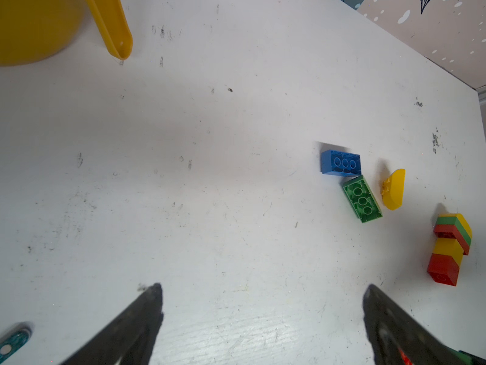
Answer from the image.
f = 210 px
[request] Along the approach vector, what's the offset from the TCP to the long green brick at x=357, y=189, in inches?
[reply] 8.6 in
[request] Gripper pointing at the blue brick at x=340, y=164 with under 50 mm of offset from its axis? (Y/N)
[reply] N
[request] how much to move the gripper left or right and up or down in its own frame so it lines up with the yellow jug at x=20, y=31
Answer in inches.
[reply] 7.2 in to the left, then 4.4 in up
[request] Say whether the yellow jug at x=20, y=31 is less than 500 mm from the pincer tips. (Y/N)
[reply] Y
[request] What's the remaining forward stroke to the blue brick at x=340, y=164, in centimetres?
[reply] 22.1 cm
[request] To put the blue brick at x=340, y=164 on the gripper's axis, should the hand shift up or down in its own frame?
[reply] down
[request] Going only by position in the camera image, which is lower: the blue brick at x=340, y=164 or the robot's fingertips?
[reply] the robot's fingertips
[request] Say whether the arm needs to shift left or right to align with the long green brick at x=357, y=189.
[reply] right
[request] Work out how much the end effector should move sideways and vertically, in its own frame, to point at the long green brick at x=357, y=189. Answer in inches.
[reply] 5.9 in to the right, then 2.8 in down
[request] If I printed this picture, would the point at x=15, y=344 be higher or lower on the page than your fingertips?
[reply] lower
